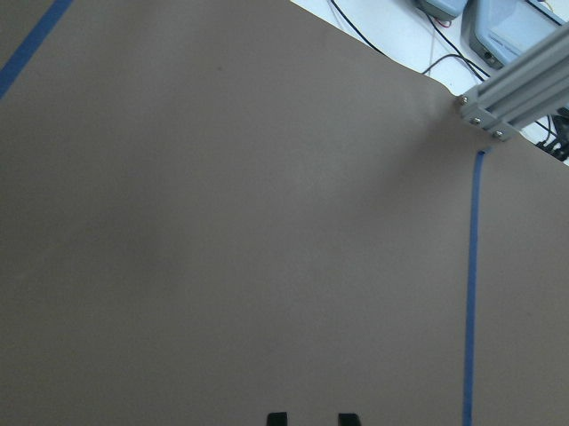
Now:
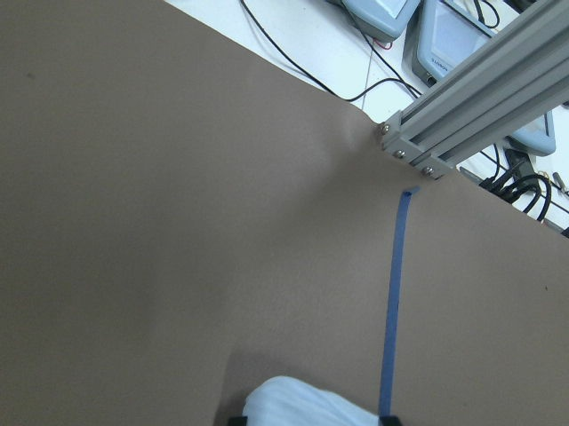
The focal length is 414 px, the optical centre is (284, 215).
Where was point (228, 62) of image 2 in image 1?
[342, 49]
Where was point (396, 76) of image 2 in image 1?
[456, 52]
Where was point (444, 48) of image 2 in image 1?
[499, 24]
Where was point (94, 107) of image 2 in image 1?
[259, 88]
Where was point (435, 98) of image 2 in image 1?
[510, 74]
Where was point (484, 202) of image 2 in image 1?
[541, 161]
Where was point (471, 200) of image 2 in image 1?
[531, 159]
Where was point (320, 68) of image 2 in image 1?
[391, 47]
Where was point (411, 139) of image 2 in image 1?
[487, 108]
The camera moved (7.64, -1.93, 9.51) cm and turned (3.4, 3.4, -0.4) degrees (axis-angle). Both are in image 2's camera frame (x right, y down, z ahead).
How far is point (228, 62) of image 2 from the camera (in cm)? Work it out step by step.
In image 1: (342, 49)
Lens distortion: small
Without the rotation = (342, 49) rotated by (-3.4, -3.4, 0.4) degrees = (317, 78)
Shift in x = 317 − 228 = 89 px
Pixels from centre = 317 − 284 = 33 px
Depth = (focal length × move right − pixels from centre × move ahead) / shift = (414 × 7.64 − 33 × 9.51) / 89 = (3162.96 − 313.83) / 89 = 2849.13 / 89 = 32.0 cm
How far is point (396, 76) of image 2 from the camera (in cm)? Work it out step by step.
In image 1: (456, 52)
Lens distortion: small
Without the rotation = (456, 52) rotated by (-3.4, -3.4, 0.4) degrees = (426, 84)
Shift in x = 426 − 396 = 30 px
Pixels from centre = 426 − 284 = 142 px
Depth = (focal length × move right − pixels from centre × move ahead) / shift = (414 × 7.64 − 142 × 9.51) / 30 = (3162.96 − 1350.42) / 30 = 1812.54 / 30 = 60.4 cm
